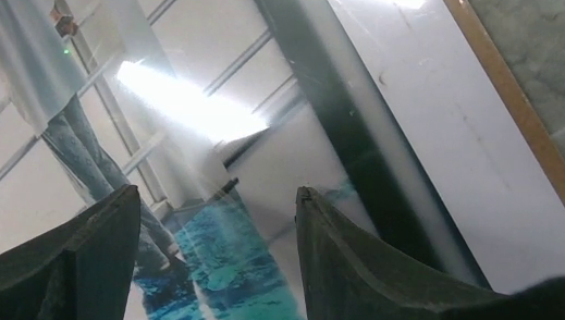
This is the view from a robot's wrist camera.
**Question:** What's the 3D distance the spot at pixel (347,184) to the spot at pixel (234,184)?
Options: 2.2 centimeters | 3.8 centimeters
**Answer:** 3.8 centimeters

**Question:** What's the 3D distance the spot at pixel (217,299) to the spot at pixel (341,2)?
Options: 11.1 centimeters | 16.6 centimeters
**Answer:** 11.1 centimeters

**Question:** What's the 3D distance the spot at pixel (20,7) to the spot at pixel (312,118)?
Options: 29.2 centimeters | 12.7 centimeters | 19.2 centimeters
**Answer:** 12.7 centimeters

